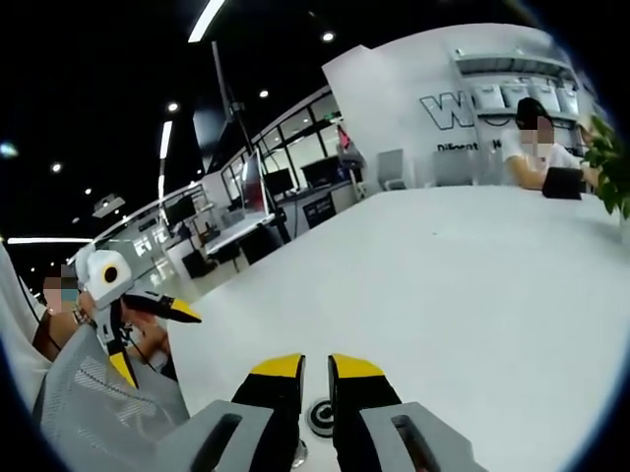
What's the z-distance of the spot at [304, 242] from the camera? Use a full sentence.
The camera's distance to the spot at [304, 242] comes out to 70.3 centimeters.
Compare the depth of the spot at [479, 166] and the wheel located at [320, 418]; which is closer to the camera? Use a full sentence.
Comparing how far the spot at [479, 166] and the wheel located at [320, 418] are from the camera, the nearer is the wheel located at [320, 418].
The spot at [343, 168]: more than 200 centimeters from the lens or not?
yes
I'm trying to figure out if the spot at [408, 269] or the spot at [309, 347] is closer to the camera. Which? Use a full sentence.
Of the spot at [408, 269] and the spot at [309, 347], the shallower in depth is the spot at [309, 347].
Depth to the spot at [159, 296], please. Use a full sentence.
From the lens, the spot at [159, 296] is about 23.1 centimeters away.
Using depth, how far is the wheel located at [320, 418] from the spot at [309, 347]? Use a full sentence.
The real-world distance between the wheel located at [320, 418] and the spot at [309, 347] is approximately 12.0 centimeters.
